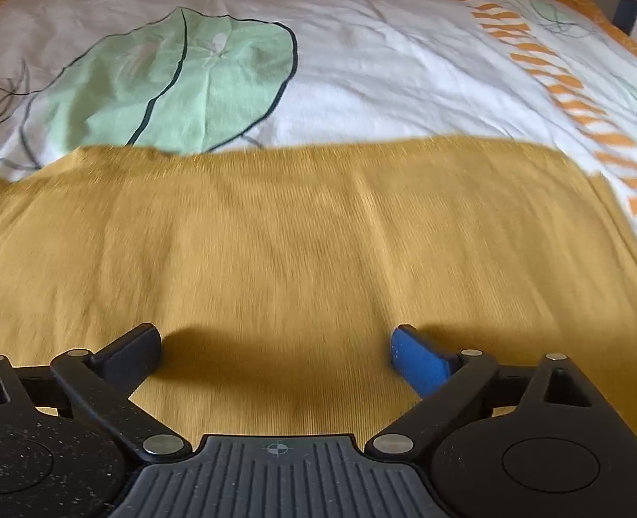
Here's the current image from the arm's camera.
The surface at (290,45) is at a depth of twenty-nine centimetres.
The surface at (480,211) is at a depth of nineteen centimetres.
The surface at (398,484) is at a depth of five centimetres.
